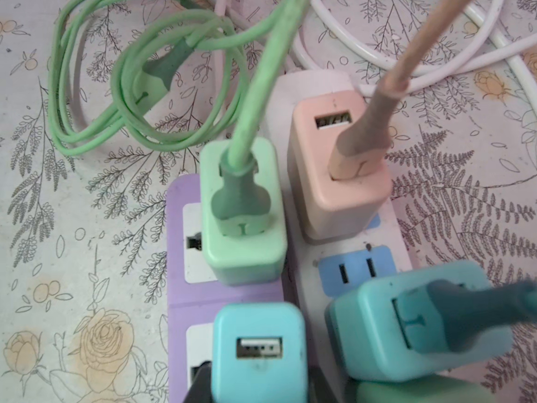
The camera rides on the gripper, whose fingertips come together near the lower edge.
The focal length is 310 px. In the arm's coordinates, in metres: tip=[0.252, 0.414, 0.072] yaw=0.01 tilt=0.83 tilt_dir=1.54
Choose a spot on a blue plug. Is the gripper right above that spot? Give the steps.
Blue plug: at (259, 352)
Spot straight below the gripper: (257, 387)
Gap right in the picture ≈ 0.000 m
Gap up in the picture ≈ 0.010 m
Picture right, in the arm's axes = (cos(yaw), sin(yaw)) = (cos(0.01), sin(0.01)) = (1.000, 0.010)
Picture up, in the arm's axes = (-sin(yaw), cos(yaw)) = (-0.010, 1.000)
Move = gap right · picture right + gap up · picture up = 0.000 · (1.000, 0.010) + 0.010 · (-0.010, 1.000) = (0.000, 0.010) m
Goal = tip + move = (0.252, 0.414) + (0.000, 0.010) = (0.252, 0.424) m
Distance to move = √(0.000² + 0.010²) = 0.010 m
Lined up (within 0.02 m)? 0.010 < 0.02, so yes
